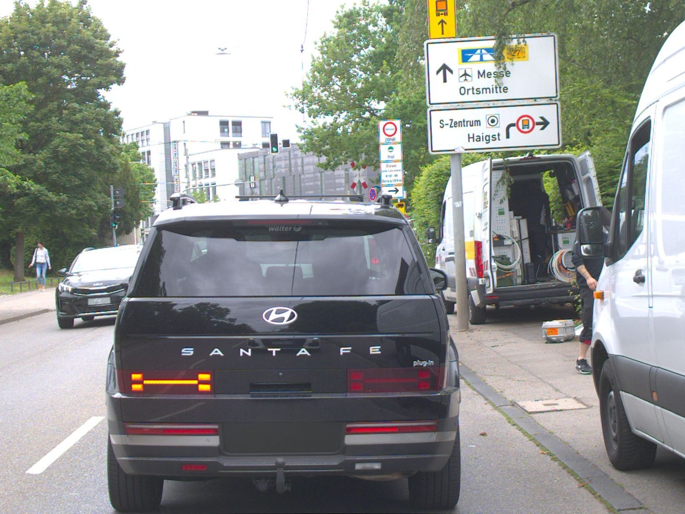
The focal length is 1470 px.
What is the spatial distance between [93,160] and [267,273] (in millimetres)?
50262

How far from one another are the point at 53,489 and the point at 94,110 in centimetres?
5037

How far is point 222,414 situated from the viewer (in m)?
6.98

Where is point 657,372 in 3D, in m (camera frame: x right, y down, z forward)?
(1.71, 0.62, 7.99)

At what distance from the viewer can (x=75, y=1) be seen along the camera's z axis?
60520mm

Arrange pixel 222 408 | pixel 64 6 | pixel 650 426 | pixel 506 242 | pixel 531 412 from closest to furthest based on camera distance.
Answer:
pixel 222 408
pixel 650 426
pixel 531 412
pixel 506 242
pixel 64 6

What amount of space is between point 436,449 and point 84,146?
51139 mm

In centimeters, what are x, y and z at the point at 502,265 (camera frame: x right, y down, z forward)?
(236, 12, 2170)

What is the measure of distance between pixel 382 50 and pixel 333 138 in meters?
4.61

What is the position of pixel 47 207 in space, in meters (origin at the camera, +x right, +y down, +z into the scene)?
(-11.58, -1.94, 57.44)

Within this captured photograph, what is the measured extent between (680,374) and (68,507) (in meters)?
3.49

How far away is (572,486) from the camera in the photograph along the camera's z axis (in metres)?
8.99

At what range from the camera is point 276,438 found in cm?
709

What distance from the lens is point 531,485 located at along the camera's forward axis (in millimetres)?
9089

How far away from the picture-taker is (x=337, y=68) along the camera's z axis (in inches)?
2478

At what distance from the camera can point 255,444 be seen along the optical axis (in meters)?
7.09

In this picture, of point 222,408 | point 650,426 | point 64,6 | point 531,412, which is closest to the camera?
point 222,408

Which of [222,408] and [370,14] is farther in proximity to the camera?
[370,14]

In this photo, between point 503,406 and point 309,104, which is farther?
point 309,104

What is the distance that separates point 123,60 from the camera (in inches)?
2295

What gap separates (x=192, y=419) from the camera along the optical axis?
704 cm

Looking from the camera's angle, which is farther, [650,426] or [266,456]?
[650,426]

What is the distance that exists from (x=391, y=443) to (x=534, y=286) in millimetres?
16013
